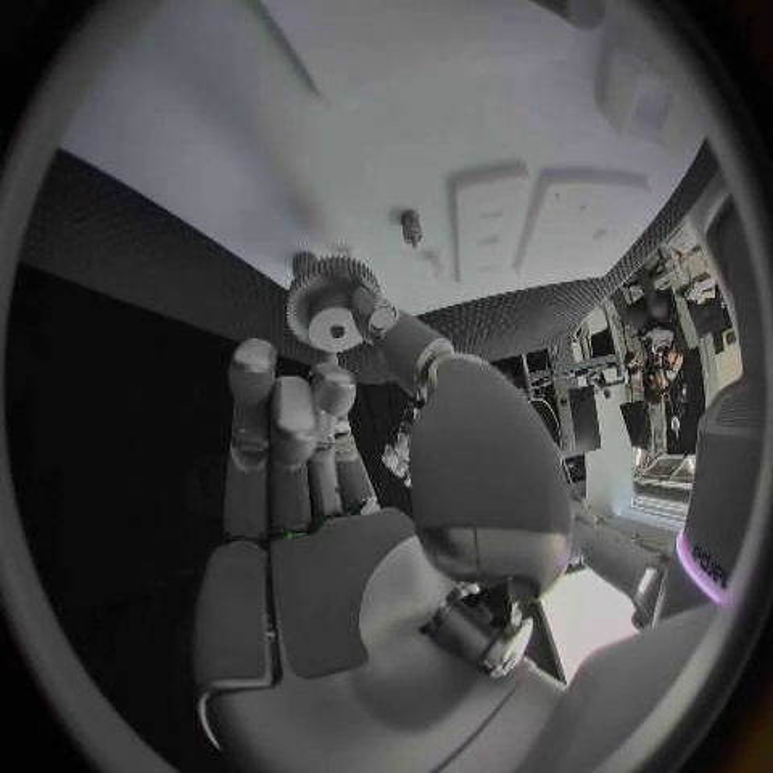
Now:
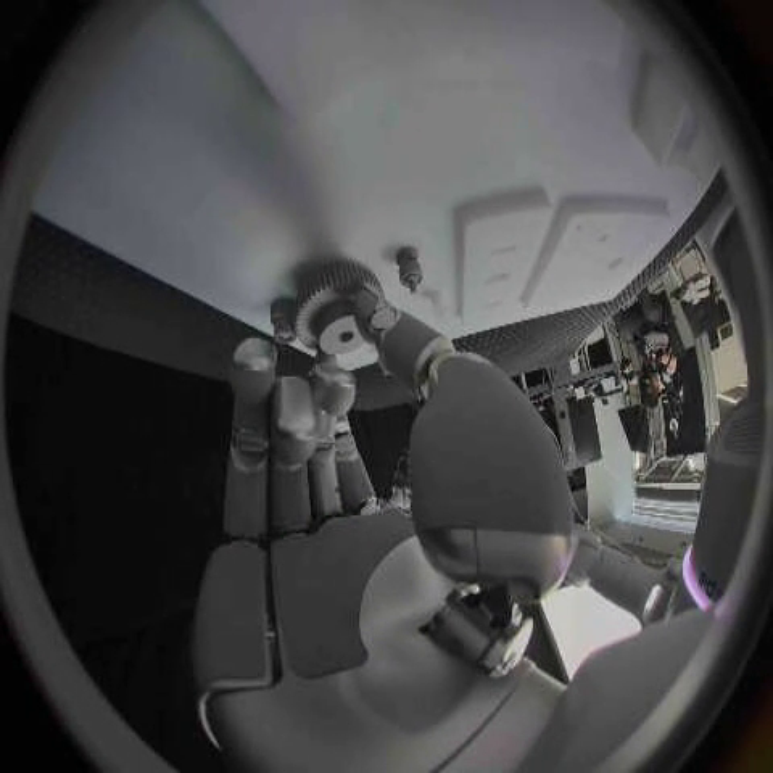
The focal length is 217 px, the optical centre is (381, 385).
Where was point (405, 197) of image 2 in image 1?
[407, 167]
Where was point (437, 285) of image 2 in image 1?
[436, 246]
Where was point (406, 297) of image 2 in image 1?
[409, 253]
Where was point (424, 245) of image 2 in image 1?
[423, 209]
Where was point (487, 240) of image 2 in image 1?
[476, 206]
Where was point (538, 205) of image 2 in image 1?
[520, 175]
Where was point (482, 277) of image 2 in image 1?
[475, 241]
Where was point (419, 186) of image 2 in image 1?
[418, 159]
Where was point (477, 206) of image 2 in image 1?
[466, 176]
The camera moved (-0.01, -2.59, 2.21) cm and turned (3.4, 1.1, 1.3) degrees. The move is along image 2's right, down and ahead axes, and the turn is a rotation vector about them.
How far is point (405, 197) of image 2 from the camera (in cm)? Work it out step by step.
In image 1: (407, 167)
Lens distortion: too large to triangulate
Estimated depth ≈ 8.5 cm
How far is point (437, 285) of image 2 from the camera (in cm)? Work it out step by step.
In image 1: (436, 246)
Lens distortion: too large to triangulate
Estimated depth ≈ 15.1 cm
